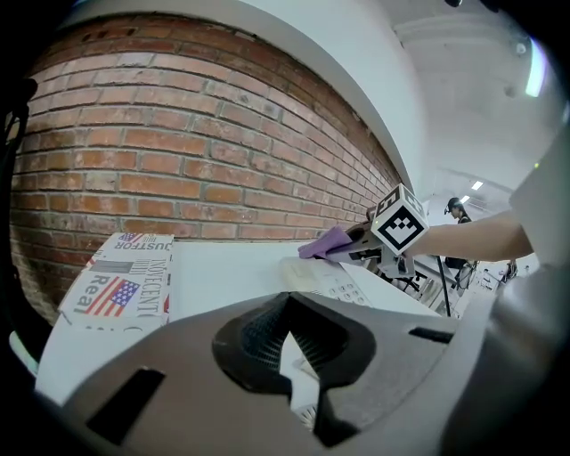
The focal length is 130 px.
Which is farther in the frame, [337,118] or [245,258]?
[337,118]

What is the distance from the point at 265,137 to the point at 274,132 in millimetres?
38

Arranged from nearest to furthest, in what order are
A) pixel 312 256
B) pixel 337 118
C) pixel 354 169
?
1. pixel 312 256
2. pixel 337 118
3. pixel 354 169

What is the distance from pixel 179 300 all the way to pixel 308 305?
227 millimetres

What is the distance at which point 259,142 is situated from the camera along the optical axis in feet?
1.226

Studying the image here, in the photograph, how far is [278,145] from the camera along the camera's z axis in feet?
1.344

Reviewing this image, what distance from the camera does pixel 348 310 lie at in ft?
0.235

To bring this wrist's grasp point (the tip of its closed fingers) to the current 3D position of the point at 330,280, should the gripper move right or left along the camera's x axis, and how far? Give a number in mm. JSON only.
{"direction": "right", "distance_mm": 84}

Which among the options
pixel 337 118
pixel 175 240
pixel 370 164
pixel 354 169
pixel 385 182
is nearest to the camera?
pixel 175 240

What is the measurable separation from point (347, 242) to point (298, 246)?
31.4 cm

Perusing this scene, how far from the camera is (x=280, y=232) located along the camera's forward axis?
538 mm

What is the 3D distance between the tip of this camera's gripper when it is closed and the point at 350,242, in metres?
0.190

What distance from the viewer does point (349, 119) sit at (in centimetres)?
53.3

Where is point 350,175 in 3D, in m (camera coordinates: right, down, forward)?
(0.350, -0.286, 0.670)

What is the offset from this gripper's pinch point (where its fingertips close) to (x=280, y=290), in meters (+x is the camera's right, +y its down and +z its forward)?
(-0.022, 0.085, 0.166)

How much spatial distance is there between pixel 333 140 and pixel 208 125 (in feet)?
1.644

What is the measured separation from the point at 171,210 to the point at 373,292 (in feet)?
2.021

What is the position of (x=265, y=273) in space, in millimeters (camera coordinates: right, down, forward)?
(-52, 117, 325)

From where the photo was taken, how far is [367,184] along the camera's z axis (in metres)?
0.808

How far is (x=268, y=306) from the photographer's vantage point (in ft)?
0.270

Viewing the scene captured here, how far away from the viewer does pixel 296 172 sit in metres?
0.483

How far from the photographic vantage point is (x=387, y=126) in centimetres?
50.4

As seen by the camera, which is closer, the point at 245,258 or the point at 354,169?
the point at 245,258

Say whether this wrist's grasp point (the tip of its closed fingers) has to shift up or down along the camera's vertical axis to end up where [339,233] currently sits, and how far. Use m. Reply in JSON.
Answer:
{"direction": "up", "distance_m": 0.040}

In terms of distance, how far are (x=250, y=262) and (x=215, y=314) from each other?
0.301 meters

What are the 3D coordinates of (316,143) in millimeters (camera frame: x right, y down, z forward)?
(121, -337, 486)

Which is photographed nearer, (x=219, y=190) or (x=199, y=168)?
(x=199, y=168)
